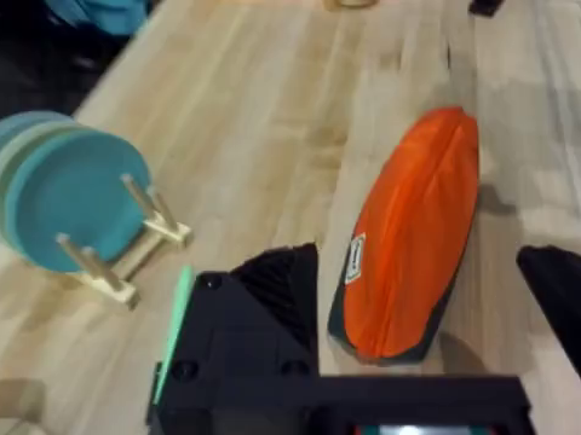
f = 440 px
**Is the spot at pixel (x=410, y=291) farther from the camera than the spot at pixel (x=308, y=323)?**
Yes

**Is the spot at pixel (x=542, y=241) in front of the spot at pixel (x=10, y=167), as seen from the camera?**
No

**If I'm looking through this camera, how far away is the spot at pixel (x=494, y=131)? I need it in metres. Just the number.**
0.459

**Checking: how far is the spot at pixel (x=308, y=323) from the spot at pixel (x=52, y=97)? I need it in metres. Just the number.**
2.169

**Please report the distance between the lens and the spot at pixel (x=52, y=97). I need it in metres. Just the number.**
1.979

**what depth is the spot at pixel (x=53, y=61) at
I need it in metres. Just the number.**
2.122

